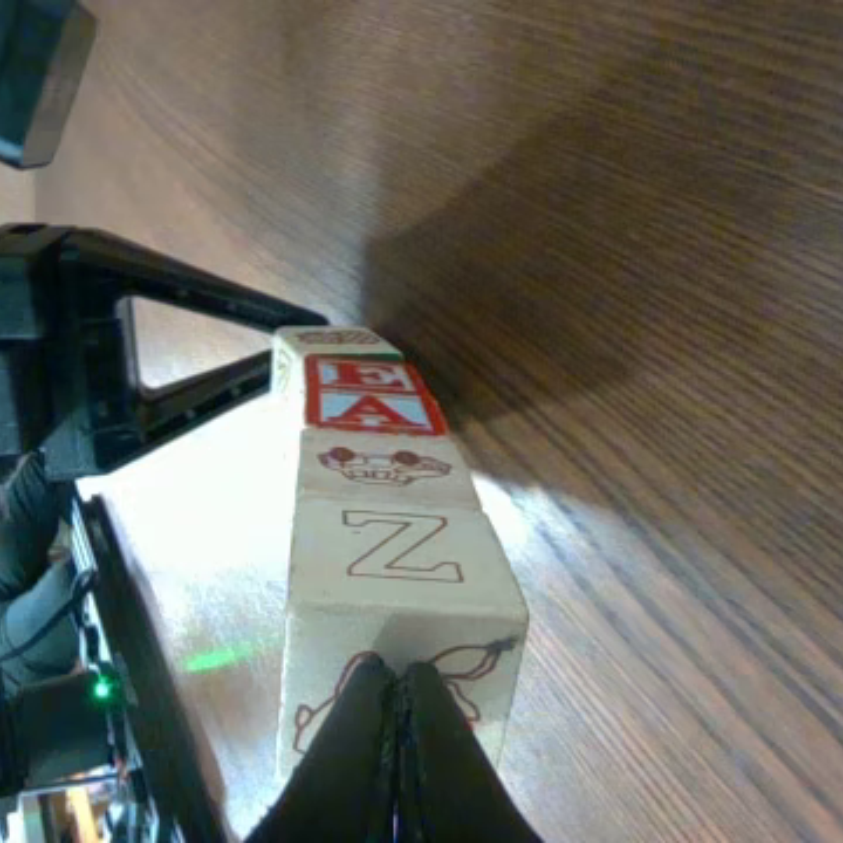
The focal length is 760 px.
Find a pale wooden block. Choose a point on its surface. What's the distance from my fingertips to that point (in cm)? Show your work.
Where the fingertips would meet: at (389, 698), depth ≈ 9.5 cm
Pale wooden block: at (406, 595), depth ≈ 9.3 cm
Ahead = object depth - fingertip depth = 9.3 - 9.5 = -0.2 cm
Right of the fingertips ≈ 0.2 cm
Down from the fingertips ≈ -1.3 cm
Straight-line distance = √(ahead² + right² + down²) = √((-0.2)² + 0.2² + (-1.3)²) = 1.3 cm
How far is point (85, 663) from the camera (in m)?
0.553
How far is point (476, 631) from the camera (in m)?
0.092
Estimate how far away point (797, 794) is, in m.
0.128
